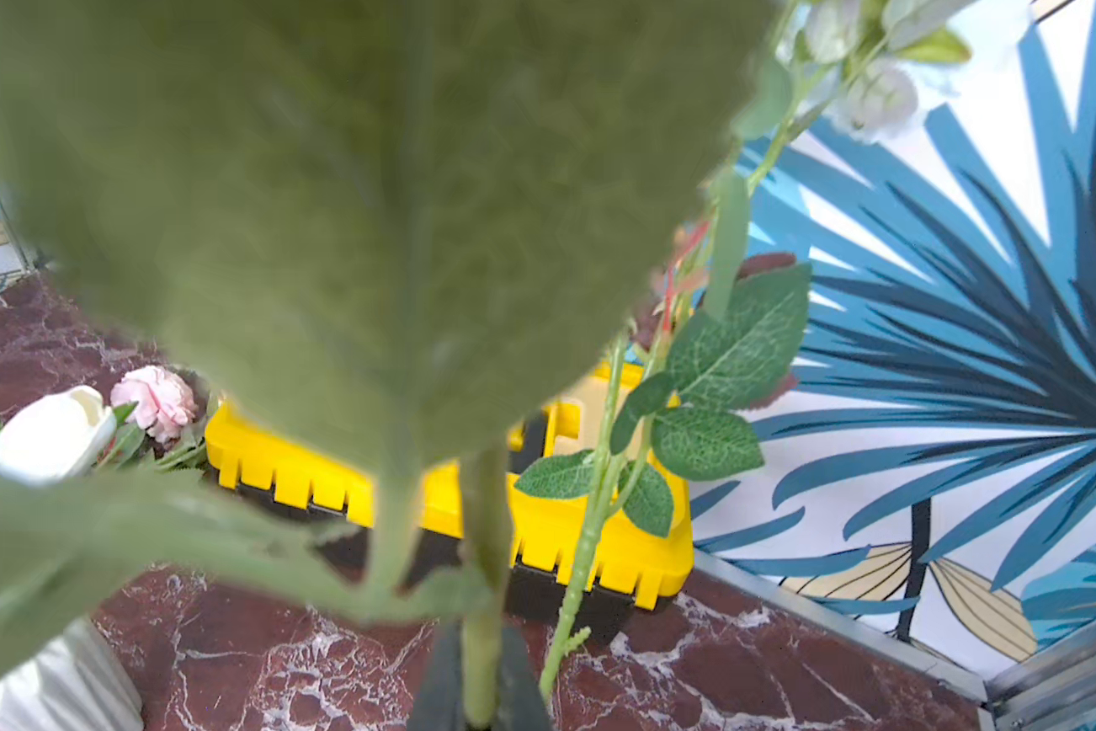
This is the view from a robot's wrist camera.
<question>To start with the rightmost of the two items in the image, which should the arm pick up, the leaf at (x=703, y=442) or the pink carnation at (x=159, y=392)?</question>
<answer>the leaf</answer>
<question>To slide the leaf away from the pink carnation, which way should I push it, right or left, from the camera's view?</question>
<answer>right</answer>
